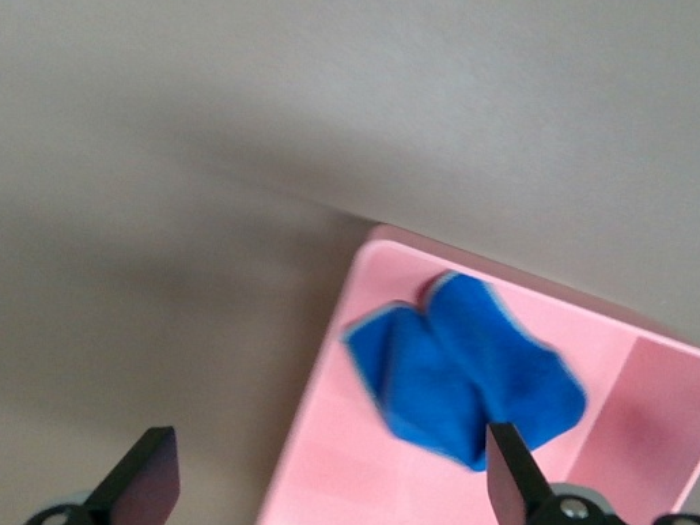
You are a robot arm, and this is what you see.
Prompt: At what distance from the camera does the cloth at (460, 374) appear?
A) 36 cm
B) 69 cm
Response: A)

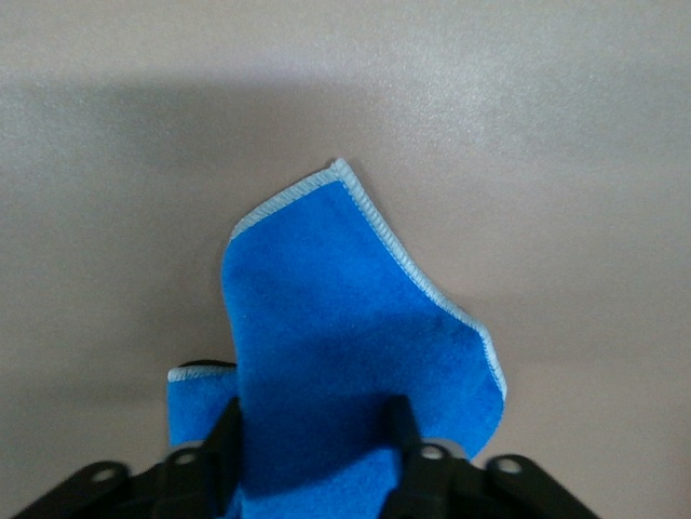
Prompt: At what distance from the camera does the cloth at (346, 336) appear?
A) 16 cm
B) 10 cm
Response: A)

